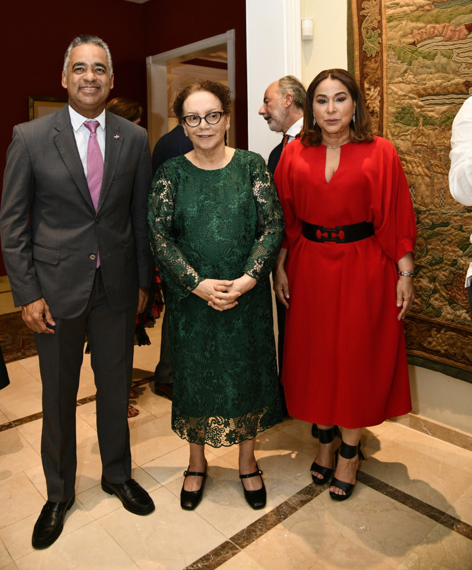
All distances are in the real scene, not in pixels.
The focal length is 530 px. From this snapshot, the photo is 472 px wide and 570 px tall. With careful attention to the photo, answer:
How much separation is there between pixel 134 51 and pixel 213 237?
17.3ft

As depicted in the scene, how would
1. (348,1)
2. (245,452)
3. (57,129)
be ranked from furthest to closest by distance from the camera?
(348,1) > (245,452) > (57,129)

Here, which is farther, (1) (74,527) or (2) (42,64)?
(2) (42,64)

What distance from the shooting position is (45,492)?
240 centimetres

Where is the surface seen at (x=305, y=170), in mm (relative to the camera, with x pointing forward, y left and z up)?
(2162, -285, 465)

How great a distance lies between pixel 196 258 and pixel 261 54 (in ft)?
5.46

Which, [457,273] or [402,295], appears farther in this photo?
[457,273]

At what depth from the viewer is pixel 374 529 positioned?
2107 mm

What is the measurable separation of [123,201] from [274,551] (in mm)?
1448

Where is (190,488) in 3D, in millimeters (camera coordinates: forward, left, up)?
(2299, 195, -880)

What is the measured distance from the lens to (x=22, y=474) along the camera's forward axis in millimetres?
2543

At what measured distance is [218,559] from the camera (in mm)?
1958

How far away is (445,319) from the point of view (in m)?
2.72

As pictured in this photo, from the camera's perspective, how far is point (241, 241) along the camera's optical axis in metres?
2.05

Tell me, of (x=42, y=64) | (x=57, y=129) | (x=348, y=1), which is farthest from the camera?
(x=42, y=64)

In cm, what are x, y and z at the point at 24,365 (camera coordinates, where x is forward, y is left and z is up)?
(395, 157, -60)

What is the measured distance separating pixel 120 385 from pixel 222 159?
1.02m

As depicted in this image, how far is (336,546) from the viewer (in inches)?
79.6

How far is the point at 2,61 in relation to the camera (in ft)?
18.5

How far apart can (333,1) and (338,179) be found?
133cm

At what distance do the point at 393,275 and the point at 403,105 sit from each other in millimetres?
997

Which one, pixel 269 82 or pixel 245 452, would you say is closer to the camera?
pixel 245 452

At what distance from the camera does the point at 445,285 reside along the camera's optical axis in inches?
106
